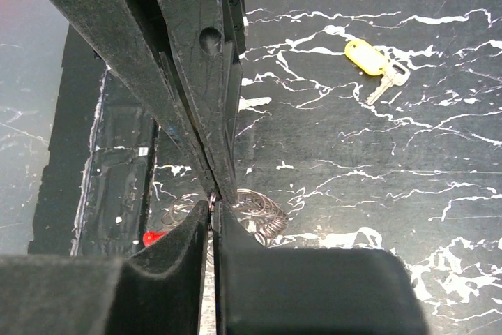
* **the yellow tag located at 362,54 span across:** 0.9 inches
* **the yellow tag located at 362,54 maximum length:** 1.8 inches
